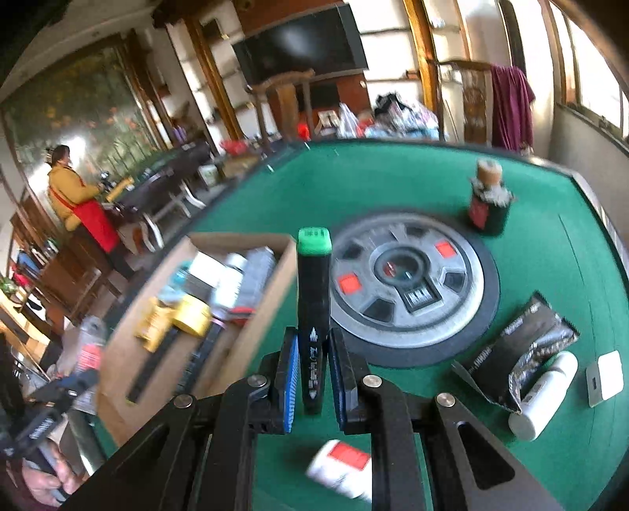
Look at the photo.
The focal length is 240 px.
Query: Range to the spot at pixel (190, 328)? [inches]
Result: about 9.0 inches
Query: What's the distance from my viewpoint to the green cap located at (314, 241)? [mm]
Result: about 90 millimetres
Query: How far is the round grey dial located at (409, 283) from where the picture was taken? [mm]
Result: about 237 millimetres
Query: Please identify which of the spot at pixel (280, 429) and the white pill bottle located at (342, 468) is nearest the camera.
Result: the spot at pixel (280, 429)
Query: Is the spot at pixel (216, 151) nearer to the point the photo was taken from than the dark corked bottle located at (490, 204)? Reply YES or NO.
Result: NO
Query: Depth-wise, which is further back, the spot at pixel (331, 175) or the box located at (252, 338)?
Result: the spot at pixel (331, 175)
